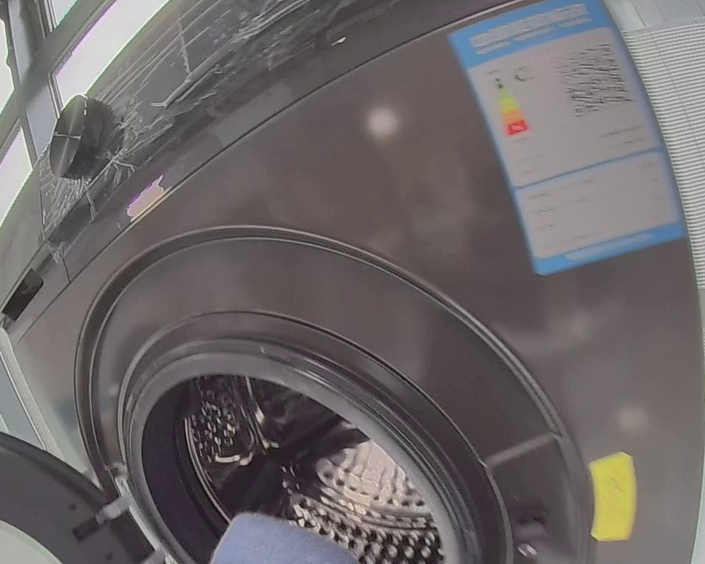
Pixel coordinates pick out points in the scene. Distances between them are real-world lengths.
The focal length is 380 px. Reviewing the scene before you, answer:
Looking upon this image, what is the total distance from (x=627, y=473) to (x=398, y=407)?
0.126 m

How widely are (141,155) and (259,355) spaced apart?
14.4 centimetres

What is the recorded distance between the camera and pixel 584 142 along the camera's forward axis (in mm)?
142

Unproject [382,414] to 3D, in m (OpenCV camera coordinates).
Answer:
(0.017, 0.071, 0.197)

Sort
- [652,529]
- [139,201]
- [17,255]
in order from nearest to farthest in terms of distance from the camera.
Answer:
[652,529]
[139,201]
[17,255]

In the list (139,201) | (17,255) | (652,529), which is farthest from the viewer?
(17,255)

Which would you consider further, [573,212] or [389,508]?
[389,508]

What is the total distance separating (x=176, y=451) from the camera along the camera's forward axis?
34.6cm

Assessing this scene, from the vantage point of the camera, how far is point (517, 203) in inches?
6.13

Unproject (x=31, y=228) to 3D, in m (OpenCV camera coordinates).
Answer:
(-0.279, -0.063, 0.276)

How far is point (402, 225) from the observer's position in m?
0.175

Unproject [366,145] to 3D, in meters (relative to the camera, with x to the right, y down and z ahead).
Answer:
(0.006, -0.063, 0.174)

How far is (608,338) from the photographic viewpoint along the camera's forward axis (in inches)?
5.83

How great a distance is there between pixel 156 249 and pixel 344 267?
130 mm

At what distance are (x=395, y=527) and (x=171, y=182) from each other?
46.4 cm

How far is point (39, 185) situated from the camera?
27.2 cm

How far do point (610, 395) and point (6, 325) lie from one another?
1.828ft

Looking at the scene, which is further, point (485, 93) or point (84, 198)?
point (84, 198)

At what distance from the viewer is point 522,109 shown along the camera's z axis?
0.149m

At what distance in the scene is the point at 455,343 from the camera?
177 millimetres

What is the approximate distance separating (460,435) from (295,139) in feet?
0.566

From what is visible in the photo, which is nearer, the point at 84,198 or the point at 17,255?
the point at 84,198

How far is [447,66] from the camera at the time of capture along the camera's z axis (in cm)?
15.6
